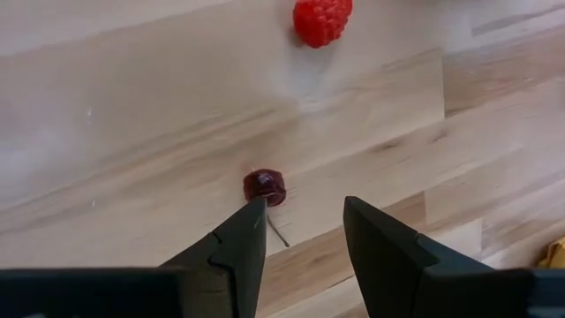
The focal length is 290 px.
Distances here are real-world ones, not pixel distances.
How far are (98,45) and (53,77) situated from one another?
0.84 inches

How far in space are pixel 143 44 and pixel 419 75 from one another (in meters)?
0.142

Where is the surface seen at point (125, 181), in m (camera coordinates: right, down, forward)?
(-0.073, 0.009, 0.131)

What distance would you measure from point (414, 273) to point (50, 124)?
14.0 cm

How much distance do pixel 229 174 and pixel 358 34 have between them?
0.315ft

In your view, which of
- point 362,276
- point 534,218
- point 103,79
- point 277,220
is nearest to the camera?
point 362,276

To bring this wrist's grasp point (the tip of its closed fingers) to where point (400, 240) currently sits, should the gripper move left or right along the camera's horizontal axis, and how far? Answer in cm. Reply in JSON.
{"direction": "right", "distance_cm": 1.8}

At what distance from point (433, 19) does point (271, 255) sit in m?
0.160

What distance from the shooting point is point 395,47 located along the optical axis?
5.97 inches

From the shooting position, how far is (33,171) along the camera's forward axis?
0.119 m

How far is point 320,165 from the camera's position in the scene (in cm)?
15.9

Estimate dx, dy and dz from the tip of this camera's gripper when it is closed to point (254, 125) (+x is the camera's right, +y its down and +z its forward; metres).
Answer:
(-0.025, -0.037, 0.032)

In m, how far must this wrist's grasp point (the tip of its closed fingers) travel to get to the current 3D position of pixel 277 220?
0.056

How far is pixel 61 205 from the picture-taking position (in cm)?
12.6

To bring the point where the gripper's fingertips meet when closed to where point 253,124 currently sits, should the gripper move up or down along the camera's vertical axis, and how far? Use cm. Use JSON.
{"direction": "up", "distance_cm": 3.7}

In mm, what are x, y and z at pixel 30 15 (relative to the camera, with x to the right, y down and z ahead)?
(-92, -53, 103)

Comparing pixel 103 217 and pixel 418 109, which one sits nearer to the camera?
pixel 103 217

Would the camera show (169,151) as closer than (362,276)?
No

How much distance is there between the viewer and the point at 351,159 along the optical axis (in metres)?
0.164

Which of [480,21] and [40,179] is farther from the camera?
[480,21]

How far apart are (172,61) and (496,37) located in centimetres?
18.5

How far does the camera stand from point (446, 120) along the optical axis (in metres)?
0.177

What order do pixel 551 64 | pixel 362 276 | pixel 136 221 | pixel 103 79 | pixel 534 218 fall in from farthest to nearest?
1. pixel 534 218
2. pixel 551 64
3. pixel 136 221
4. pixel 103 79
5. pixel 362 276

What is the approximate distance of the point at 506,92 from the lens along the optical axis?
185 millimetres

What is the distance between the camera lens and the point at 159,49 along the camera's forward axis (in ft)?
0.389

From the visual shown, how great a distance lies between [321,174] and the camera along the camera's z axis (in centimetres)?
16.1

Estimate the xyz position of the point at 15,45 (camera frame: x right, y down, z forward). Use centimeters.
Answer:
(-9.9, -4.3, 10.5)
